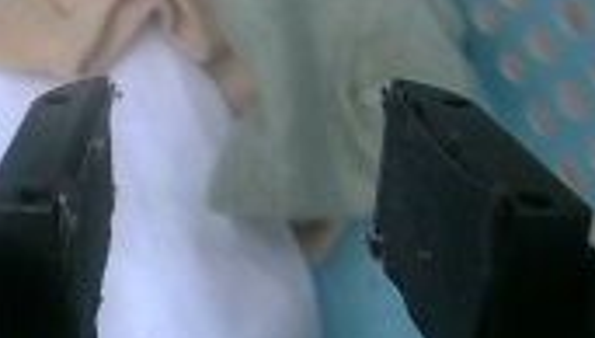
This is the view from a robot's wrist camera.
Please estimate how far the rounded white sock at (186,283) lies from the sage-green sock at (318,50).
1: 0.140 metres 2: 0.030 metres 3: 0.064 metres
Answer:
3: 0.064 metres
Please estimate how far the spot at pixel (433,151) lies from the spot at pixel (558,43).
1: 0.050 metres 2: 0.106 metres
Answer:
2: 0.106 metres
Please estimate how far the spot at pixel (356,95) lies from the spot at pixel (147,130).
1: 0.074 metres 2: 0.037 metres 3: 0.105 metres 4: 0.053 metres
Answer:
4: 0.053 metres
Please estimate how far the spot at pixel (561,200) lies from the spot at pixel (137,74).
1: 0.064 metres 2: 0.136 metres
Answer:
2: 0.136 metres
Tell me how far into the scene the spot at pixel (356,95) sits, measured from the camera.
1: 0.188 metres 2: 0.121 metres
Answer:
1: 0.188 metres
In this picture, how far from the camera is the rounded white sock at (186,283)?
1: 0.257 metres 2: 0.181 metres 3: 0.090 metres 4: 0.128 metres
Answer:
2: 0.181 metres
